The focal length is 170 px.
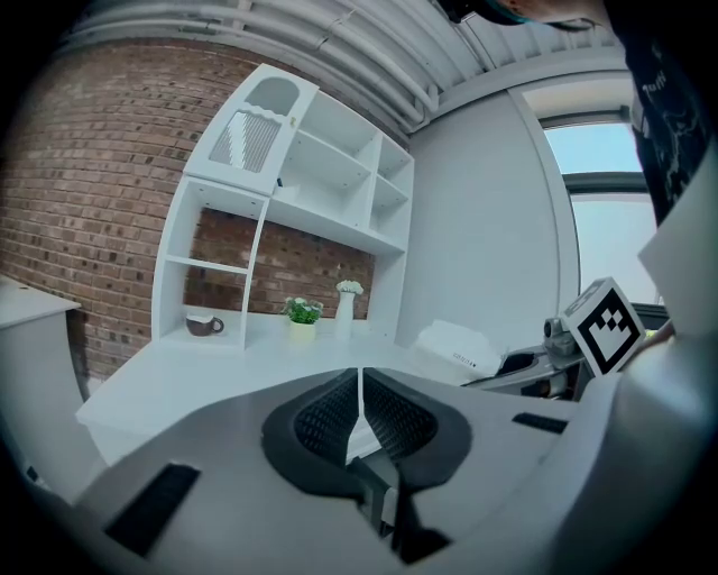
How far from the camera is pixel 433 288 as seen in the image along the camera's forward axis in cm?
107.8

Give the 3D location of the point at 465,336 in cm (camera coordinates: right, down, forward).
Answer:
(12.3, 5.7, 17.4)

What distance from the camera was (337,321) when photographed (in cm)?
82.1

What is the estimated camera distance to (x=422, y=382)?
8.4cm

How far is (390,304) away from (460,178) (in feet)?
3.385

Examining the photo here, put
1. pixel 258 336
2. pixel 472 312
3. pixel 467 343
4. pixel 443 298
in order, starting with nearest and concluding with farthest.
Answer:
1. pixel 467 343
2. pixel 258 336
3. pixel 472 312
4. pixel 443 298

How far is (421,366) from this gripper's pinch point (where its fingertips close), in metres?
0.109

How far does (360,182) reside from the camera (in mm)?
784

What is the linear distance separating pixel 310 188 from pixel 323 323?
711mm

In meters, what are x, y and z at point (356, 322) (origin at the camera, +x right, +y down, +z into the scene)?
(-0.016, 0.212, 0.986)

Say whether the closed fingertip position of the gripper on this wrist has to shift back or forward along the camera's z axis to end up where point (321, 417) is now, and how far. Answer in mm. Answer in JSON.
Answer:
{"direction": "back", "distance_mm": 42}

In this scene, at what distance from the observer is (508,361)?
178 millimetres

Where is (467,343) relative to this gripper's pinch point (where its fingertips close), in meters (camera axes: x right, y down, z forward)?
(0.113, 0.009, 0.056)

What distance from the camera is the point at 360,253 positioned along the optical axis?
1102 mm

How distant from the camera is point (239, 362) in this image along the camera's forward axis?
0.380 metres

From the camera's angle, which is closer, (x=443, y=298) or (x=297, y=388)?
(x=297, y=388)

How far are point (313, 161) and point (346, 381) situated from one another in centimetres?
89.3

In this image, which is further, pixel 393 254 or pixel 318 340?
pixel 393 254

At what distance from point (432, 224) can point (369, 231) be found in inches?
26.16

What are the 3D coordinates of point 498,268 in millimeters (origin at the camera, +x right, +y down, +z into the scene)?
(773, -100, 781)

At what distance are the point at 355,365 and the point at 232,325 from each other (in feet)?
1.736

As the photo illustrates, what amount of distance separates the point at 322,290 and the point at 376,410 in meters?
0.888

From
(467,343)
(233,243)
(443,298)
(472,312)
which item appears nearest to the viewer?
(467,343)

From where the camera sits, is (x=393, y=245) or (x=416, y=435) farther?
(x=393, y=245)

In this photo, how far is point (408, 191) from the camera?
90.0 centimetres

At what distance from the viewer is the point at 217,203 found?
1.593 ft

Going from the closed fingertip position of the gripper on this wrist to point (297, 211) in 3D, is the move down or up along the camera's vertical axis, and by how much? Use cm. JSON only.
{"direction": "up", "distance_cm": 33.1}
